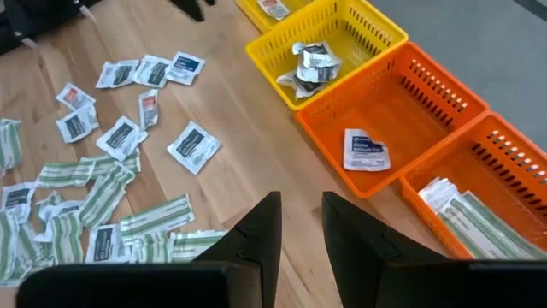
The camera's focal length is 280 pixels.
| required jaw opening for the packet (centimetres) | 5 |
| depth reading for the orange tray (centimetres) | 31 |
